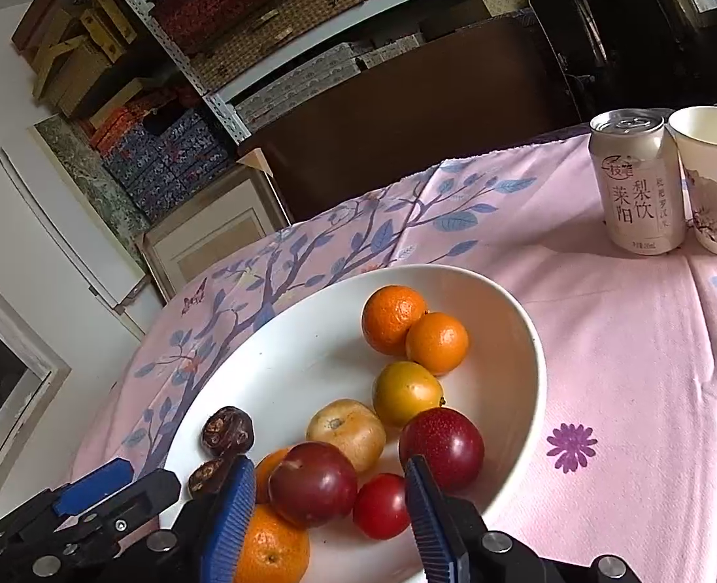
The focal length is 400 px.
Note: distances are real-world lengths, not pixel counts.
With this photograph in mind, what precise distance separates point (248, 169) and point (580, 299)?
3.562ft

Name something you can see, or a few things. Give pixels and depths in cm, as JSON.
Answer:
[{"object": "drink can", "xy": [636, 183], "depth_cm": 20.2}, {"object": "red fruits", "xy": [313, 484], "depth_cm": 15.5}, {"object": "small red tomato", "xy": [382, 505], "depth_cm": 15.5}, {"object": "plate", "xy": [516, 337], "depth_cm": 20.2}]

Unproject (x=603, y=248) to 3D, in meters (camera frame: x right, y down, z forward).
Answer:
(0.179, -0.039, 0.256)

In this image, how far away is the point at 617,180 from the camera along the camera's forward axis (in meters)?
0.212

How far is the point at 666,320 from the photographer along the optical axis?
7.21 inches

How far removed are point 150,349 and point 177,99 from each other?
124.0 cm

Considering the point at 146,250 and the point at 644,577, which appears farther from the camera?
the point at 146,250

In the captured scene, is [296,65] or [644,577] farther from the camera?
[296,65]

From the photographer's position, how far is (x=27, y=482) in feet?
2.653

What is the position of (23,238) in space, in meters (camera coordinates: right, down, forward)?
(-1.143, -0.248, 1.035)

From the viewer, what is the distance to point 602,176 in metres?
0.225

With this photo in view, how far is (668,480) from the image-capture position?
4.81 inches

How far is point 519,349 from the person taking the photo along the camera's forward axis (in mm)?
194

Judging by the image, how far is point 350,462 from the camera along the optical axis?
0.168 meters

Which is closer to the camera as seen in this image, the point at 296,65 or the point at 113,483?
the point at 113,483

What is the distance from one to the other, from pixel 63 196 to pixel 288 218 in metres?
0.895

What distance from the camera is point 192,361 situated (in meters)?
0.442

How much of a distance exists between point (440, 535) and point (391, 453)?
13.4 centimetres
